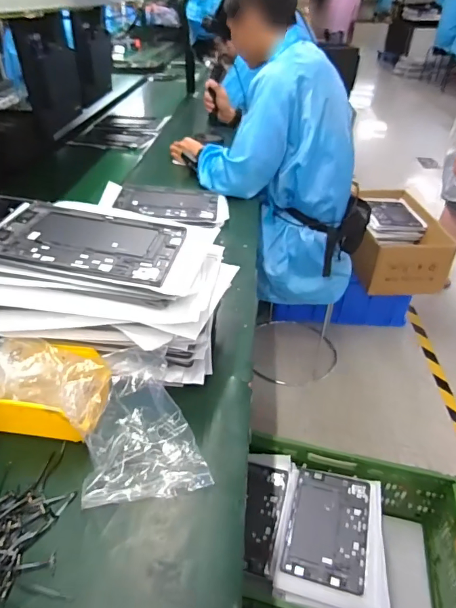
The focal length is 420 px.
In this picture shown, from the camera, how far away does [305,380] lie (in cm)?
161.9

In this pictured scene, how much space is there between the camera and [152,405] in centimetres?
50.2

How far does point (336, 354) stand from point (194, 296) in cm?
123.5

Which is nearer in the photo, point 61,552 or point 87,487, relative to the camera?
point 61,552

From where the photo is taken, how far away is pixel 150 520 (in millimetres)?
429

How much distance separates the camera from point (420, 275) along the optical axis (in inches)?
60.65

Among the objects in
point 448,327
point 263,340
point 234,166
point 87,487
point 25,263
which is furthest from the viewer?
point 448,327

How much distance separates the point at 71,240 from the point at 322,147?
742 millimetres

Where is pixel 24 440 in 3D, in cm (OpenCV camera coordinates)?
(-24.9, 16.7, 49.3)

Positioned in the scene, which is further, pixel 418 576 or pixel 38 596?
pixel 418 576

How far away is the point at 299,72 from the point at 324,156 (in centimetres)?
20.2

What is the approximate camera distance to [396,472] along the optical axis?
41.30 inches

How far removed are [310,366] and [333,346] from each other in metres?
0.127

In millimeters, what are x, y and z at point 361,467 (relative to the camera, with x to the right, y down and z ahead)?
(331, 408, 1051)

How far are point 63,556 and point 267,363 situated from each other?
1343mm

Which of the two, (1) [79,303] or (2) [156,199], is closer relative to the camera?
(1) [79,303]

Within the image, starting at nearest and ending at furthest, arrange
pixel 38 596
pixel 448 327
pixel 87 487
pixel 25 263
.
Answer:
pixel 38 596 < pixel 87 487 < pixel 25 263 < pixel 448 327

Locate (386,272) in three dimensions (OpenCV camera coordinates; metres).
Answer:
(0.565, -0.111, 1.544)

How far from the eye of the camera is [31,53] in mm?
1221

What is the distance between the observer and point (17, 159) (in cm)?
126.5

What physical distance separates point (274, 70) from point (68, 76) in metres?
0.804

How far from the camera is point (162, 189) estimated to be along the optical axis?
1.150m

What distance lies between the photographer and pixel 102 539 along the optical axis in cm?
41.2
